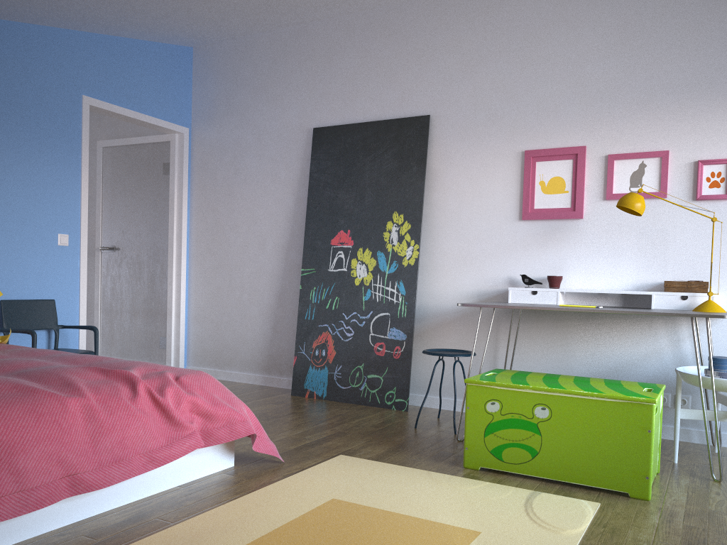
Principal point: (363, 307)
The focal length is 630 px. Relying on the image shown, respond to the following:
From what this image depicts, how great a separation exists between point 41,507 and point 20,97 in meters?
3.18

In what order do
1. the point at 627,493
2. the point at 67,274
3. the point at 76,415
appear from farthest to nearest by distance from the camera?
the point at 67,274, the point at 627,493, the point at 76,415

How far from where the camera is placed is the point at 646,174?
366 cm

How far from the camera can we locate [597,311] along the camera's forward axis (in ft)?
9.97

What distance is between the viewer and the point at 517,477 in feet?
9.22

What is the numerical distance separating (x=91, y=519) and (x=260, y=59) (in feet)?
13.0

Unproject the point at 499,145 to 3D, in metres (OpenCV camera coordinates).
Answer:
(0.88, -1.05, 4.09)

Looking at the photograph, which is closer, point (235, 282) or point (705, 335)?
point (705, 335)

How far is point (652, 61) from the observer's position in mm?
3643

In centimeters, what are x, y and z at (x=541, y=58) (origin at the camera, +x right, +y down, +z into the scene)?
(112, -156, 395)

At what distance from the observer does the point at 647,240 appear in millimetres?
3671

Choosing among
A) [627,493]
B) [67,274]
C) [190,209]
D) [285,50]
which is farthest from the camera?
[190,209]

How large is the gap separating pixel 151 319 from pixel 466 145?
122 inches

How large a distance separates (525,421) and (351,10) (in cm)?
326

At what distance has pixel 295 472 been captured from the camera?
2785 millimetres

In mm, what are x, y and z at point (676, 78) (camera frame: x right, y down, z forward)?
(1783, -1305, 3585)

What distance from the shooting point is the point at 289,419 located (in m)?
3.86

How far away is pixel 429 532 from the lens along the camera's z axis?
2.13 metres

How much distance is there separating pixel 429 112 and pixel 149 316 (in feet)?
9.79

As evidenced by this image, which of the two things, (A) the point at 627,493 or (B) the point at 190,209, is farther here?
(B) the point at 190,209

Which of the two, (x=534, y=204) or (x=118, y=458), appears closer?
(x=118, y=458)

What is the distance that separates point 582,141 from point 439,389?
1.76m

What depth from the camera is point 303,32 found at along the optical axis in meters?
4.83
